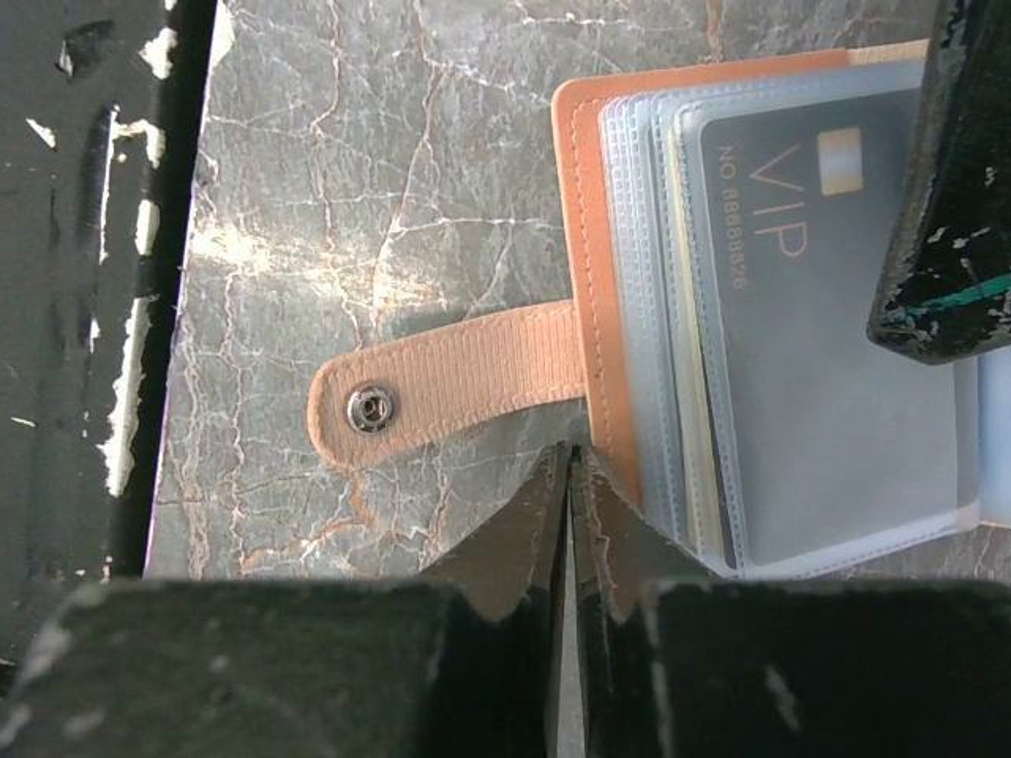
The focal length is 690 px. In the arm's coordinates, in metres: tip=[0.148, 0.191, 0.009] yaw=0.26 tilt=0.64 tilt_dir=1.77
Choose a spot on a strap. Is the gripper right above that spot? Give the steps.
Strap: at (493, 363)
Where the gripper would land: (568, 451)
Offset right in the image ~ -0.016 m
Offset up in the image ~ 0.022 m
Image right, in the arm's axes = (cos(yaw), sin(yaw)) = (cos(0.26), sin(0.26)) = (0.966, 0.257)
Image up, in the arm's axes = (-sin(yaw), cos(yaw)) = (-0.257, 0.966)
Move = offset right * image right + offset up * image up = -0.016 * (0.966, 0.257) + 0.022 * (-0.257, 0.966) = (-0.021, 0.017) m
Goal = tip + move = (0.148, 0.191) + (-0.021, 0.017) = (0.127, 0.208) m
Distance to move = sqrt((-0.021)**2 + 0.017**2) = 0.027 m
Lined up (within 0.02 m)? 0.027 >= 0.02, so no
